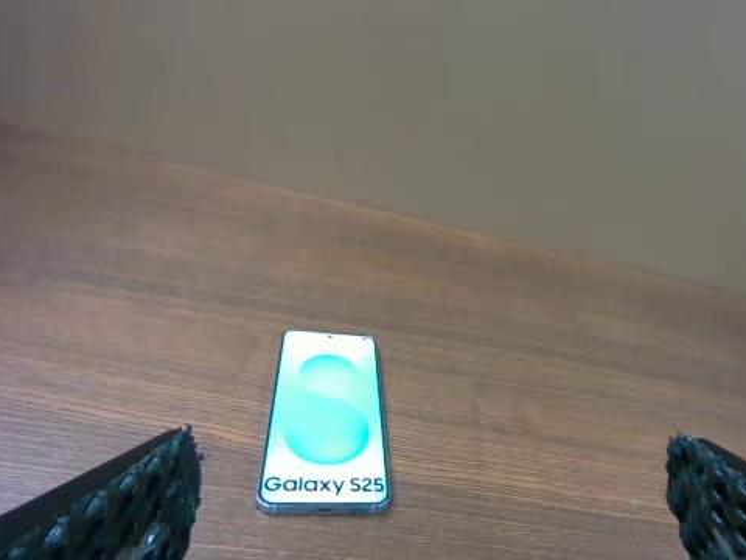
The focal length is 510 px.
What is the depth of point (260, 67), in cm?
53.2
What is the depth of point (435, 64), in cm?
53.3
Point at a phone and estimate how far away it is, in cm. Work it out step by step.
Pixel: (324, 469)
Edge pixels: (269, 422), (383, 422)
Span in pixels = 383 − 269 = 114 px
True span ≈ 6.8 cm
Depth = focal length × true span / span in pixels = 510 × 6.8 / 114 = 30.4 cm
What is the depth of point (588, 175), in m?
0.601
